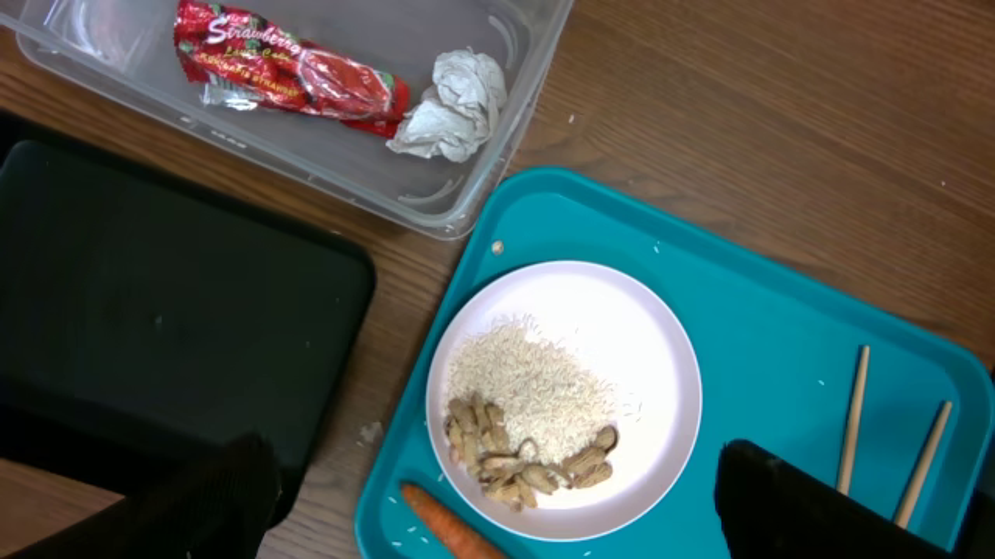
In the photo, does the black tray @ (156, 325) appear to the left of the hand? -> yes
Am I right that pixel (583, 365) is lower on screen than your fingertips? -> No.
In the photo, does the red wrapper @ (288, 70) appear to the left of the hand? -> yes
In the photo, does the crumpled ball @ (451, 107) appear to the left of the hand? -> yes
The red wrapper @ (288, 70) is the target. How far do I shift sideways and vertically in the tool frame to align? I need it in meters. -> It's 0.131 meters left and 0.053 meters up in the gripper's frame.
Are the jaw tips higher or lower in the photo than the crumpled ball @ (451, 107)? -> The jaw tips are lower in the photo.
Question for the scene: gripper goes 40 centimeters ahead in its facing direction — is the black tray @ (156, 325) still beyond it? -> no
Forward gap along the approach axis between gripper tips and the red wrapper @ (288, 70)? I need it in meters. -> Around 0.266 meters forward.
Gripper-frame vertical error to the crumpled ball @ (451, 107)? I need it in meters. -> Move the gripper 0.032 meters up.
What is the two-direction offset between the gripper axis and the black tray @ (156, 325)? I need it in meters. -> In the tool frame, pointing the fingers straight at the black tray @ (156, 325) calls for a shift of 0.225 meters left and 0.099 meters down.
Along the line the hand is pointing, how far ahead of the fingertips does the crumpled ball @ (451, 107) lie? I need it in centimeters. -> 24.8 centimeters forward.
